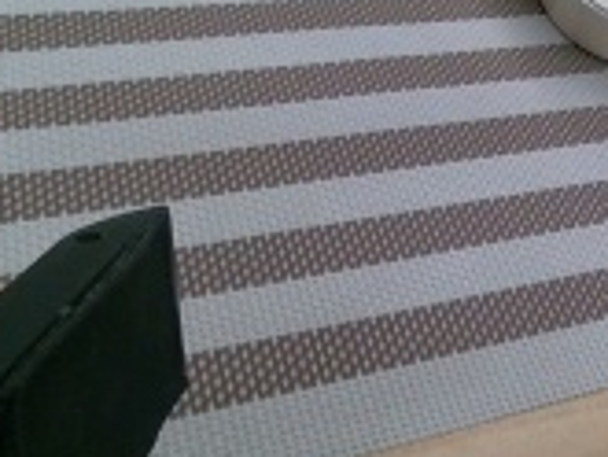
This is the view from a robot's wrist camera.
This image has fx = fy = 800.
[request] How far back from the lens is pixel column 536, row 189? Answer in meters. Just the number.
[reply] 0.181
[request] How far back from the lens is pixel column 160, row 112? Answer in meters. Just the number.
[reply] 0.182
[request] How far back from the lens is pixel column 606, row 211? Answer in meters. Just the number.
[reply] 0.180
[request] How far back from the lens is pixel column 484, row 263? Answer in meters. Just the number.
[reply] 0.169
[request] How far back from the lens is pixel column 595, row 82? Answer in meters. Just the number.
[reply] 0.203
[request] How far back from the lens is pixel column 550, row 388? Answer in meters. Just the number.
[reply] 0.154
